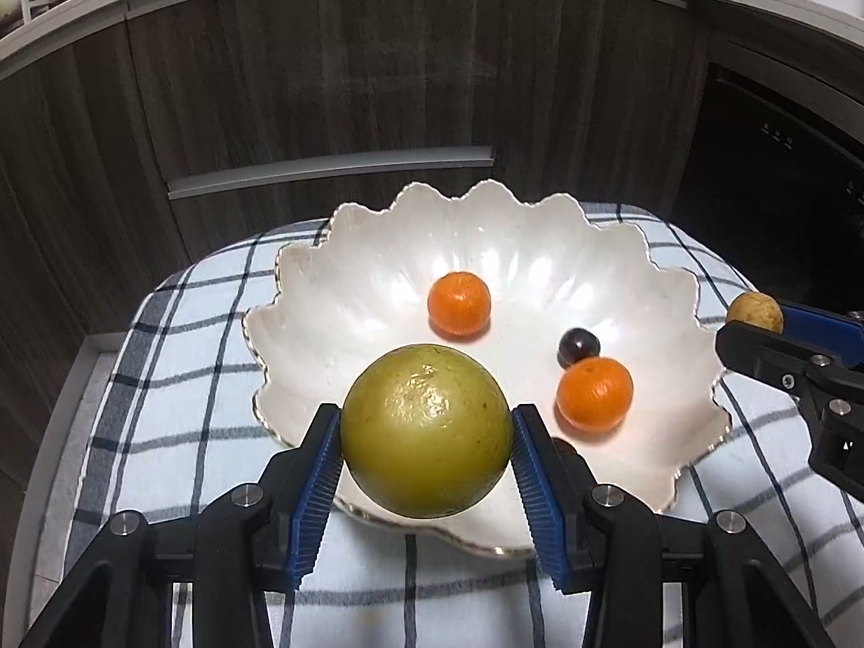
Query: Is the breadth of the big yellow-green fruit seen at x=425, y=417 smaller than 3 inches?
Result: Yes
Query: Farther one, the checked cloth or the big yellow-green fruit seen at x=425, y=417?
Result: checked cloth
